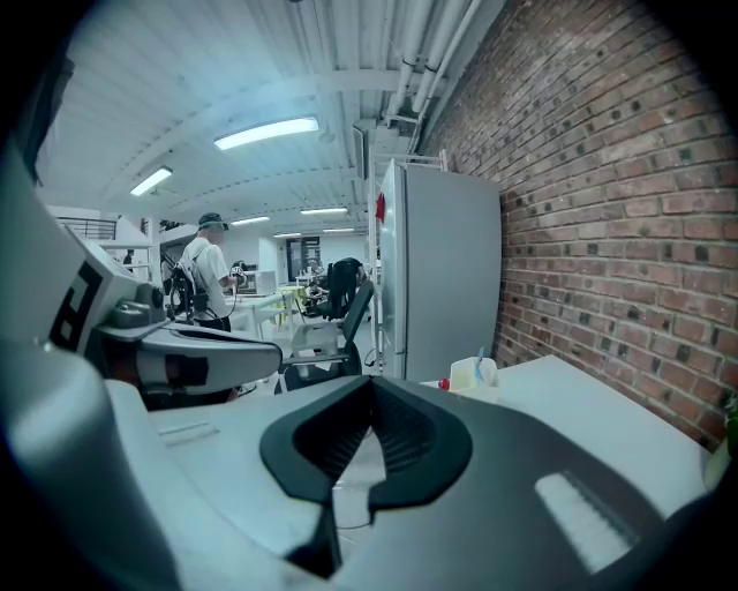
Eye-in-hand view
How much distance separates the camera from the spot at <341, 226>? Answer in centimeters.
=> 390.2 cm
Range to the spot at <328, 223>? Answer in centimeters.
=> 390.3 cm
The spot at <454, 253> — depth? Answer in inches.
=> 27.2 in
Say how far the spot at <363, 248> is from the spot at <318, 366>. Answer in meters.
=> 3.616 m
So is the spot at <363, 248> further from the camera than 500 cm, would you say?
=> No
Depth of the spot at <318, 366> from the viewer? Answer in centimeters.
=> 83.3 cm
